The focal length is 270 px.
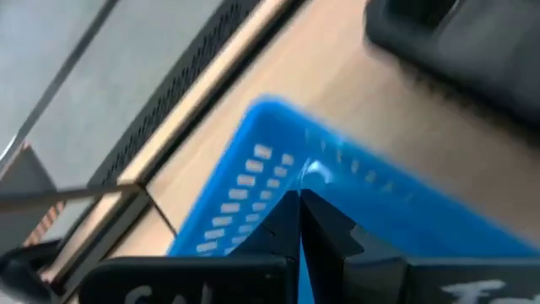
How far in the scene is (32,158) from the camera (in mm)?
1596

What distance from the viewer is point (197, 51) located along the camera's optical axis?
554 millimetres

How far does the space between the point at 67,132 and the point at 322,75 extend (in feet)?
5.89

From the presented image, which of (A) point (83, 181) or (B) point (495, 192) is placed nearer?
(B) point (495, 192)

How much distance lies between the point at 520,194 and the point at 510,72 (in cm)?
5.4

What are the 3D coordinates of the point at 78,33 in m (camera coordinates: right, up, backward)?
(-1.090, 0.679, -1.512)

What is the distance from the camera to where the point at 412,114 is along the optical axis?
139mm

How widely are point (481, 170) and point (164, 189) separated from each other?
181mm

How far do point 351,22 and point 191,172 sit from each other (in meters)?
0.13

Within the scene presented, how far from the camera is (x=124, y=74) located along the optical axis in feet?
4.54

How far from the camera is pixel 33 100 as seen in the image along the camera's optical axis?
63.69 inches

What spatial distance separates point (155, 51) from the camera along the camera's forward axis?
1.32 metres

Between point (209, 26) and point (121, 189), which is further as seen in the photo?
point (209, 26)

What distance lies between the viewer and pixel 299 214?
0.08 metres

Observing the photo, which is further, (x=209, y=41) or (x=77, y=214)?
(x=77, y=214)

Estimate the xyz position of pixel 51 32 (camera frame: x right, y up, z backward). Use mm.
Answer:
(-1302, 717, -1587)

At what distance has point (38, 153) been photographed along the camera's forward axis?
1.58 metres

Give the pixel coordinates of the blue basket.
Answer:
[245, 169]
